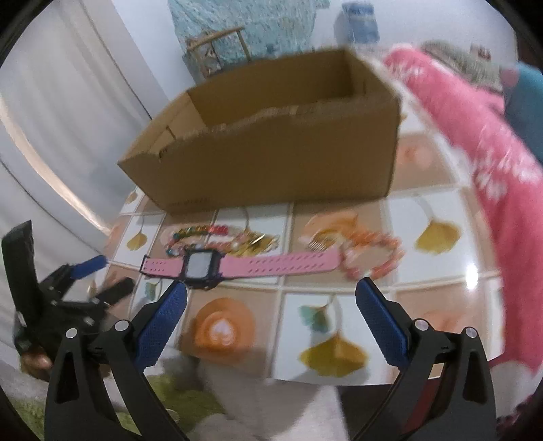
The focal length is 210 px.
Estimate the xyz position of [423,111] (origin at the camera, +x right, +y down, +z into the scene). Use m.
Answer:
(0.245, -0.180, 0.226)

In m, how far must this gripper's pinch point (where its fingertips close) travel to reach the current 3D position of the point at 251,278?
0.066

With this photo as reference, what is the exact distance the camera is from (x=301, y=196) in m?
0.213

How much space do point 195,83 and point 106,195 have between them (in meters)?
1.308

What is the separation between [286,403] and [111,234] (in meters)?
0.394

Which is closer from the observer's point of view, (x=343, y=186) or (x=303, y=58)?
(x=343, y=186)

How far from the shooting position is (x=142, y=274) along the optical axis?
0.238 meters

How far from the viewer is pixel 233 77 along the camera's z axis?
0.288 m

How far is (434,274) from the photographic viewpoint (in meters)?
0.132

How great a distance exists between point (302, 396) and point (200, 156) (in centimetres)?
22.5

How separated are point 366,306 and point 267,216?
0.495 ft

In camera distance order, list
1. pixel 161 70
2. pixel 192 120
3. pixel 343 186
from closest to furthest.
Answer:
pixel 343 186 < pixel 192 120 < pixel 161 70

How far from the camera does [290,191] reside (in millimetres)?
208

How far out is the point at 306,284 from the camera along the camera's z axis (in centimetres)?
17.2

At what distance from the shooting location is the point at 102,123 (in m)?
0.952

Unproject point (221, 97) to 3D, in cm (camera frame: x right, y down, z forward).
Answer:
(-8.7, -23.2, 32.2)

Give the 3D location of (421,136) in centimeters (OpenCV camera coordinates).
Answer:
(20.1, -11.6, 20.2)

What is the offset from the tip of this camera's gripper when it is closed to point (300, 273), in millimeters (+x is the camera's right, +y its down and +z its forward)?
(26, 6, 49)

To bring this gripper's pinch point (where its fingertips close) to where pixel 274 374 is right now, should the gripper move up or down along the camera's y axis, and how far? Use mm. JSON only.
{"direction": "down", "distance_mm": 83}

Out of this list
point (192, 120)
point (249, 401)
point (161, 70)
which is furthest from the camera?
point (161, 70)

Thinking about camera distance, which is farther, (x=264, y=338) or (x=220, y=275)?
(x=220, y=275)

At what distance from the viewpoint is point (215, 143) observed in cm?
16.3

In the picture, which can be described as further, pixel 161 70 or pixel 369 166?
pixel 161 70

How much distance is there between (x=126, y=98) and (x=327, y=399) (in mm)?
1885

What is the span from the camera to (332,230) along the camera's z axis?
192mm

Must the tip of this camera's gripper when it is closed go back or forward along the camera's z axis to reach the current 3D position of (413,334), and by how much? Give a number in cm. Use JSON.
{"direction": "back", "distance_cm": 7.1}

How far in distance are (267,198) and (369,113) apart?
137 mm
